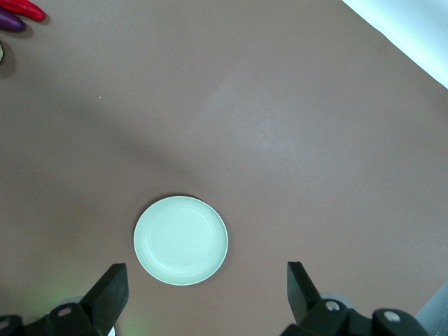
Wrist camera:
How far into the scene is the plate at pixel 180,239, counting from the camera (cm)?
65.9
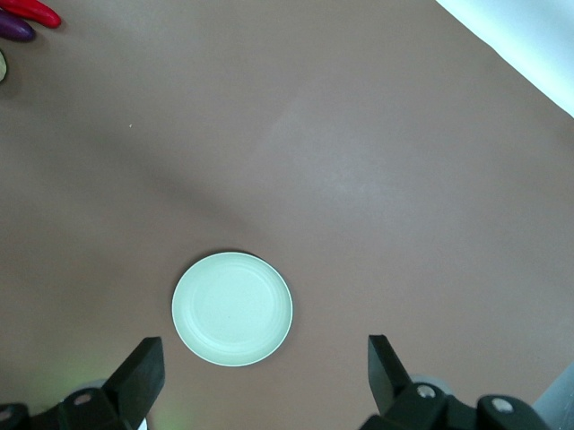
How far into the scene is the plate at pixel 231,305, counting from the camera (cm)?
66.0
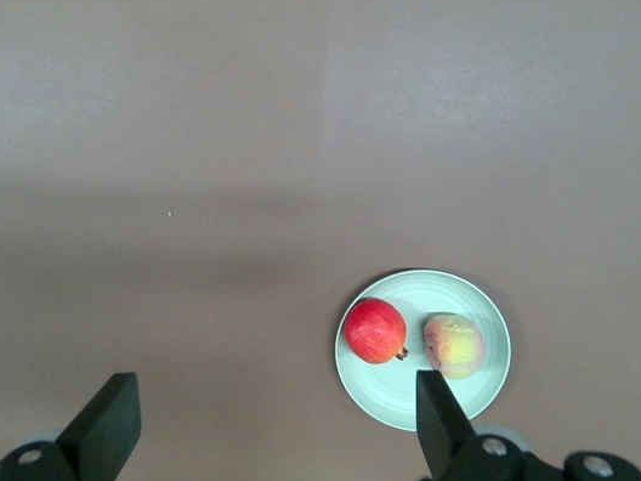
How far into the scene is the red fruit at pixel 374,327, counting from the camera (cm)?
56.6
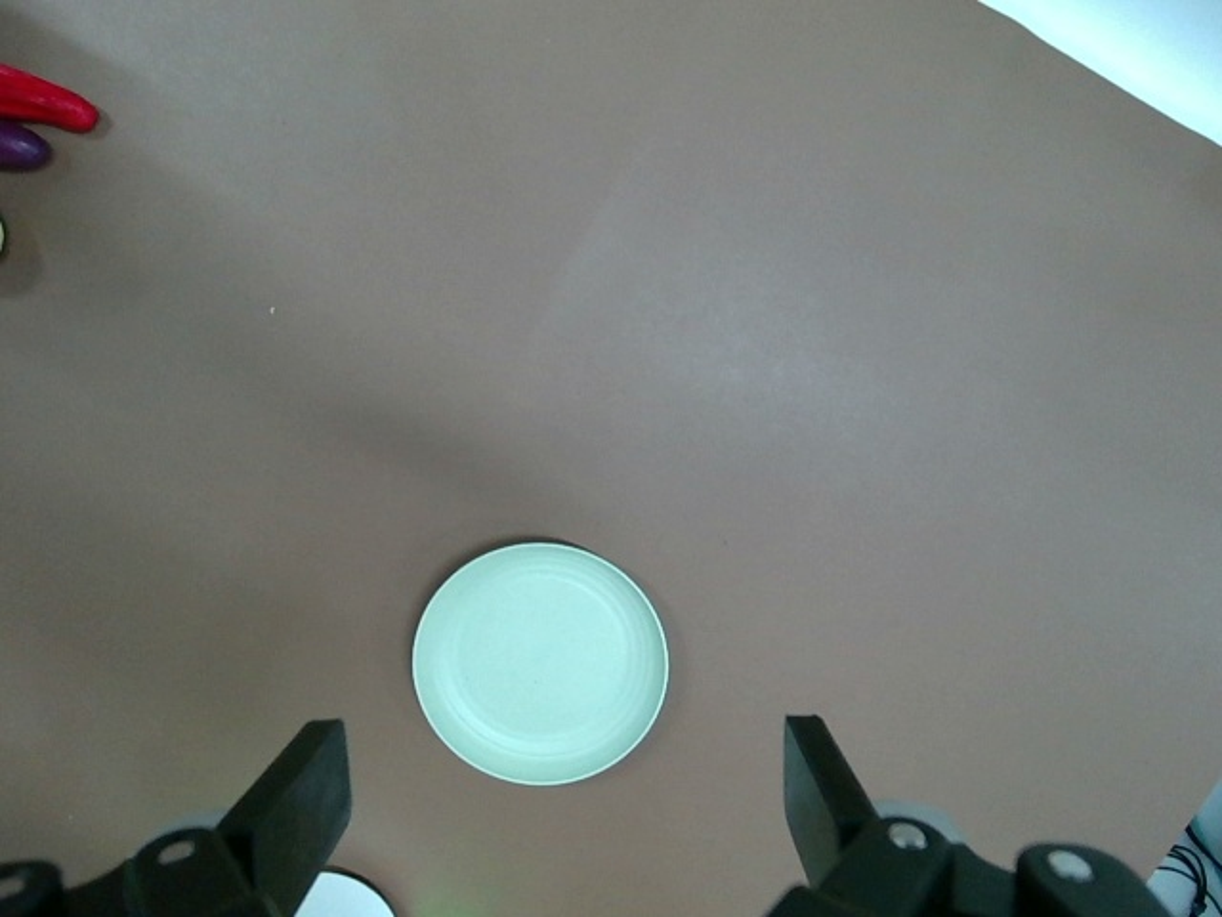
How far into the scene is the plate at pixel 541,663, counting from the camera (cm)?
66.3
